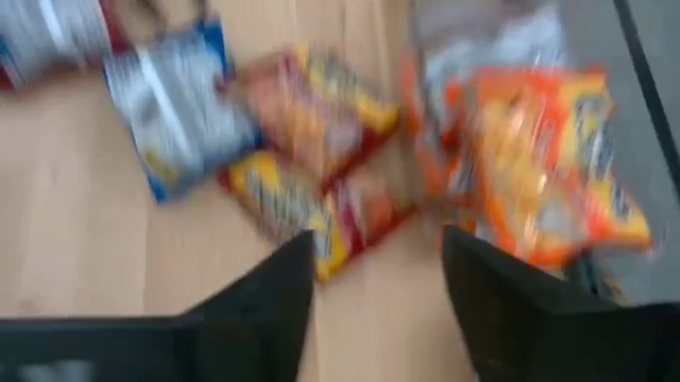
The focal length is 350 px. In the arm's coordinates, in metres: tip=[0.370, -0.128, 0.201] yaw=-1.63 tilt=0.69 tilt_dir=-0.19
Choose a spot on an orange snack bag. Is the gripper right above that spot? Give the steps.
Orange snack bag: at (536, 169)
Going straight down, the gripper lands at: (327, 288)
Offset right in the picture: about 0.127 m
Offset up in the picture: about 0.069 m
Picture right, in the arm's axes = (cos(yaw), sin(yaw)) = (cos(-1.63), sin(-1.63)) = (-0.059, -0.998)
Picture up, in the arm's axes = (-sin(yaw), cos(yaw)) = (0.998, -0.059)
Move = offset right * picture right + offset up * picture up = 0.127 * (-0.059, -0.998) + 0.069 * (0.998, -0.059) = (0.061, -0.131) m
New position = tip + move = (0.370, -0.128) + (0.061, -0.131) = (0.431, -0.259) m
Length of the move = sqrt(0.061^2 + (-0.131)^2) = 0.145 m
Lined up (within 0.02 m)? 0.145 >= 0.02, so no
